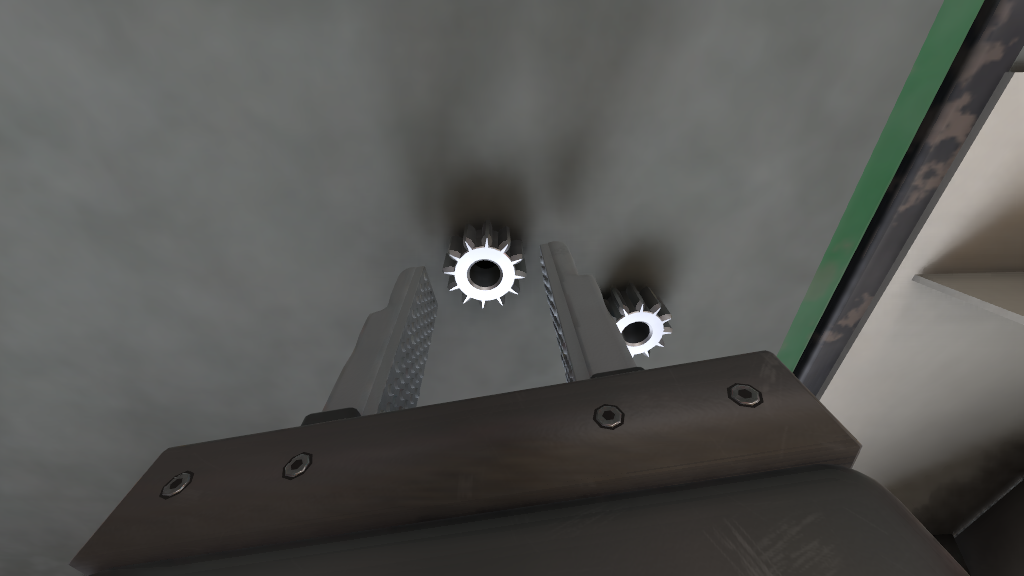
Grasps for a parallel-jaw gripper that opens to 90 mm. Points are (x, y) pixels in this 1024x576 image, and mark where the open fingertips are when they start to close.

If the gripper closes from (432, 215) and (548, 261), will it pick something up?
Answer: Yes

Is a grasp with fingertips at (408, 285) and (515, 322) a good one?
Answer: No

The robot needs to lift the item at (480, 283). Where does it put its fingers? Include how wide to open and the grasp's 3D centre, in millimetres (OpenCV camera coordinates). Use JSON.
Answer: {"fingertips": [[418, 254], [549, 261]], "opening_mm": 56, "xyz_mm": [-11, -13, 161]}

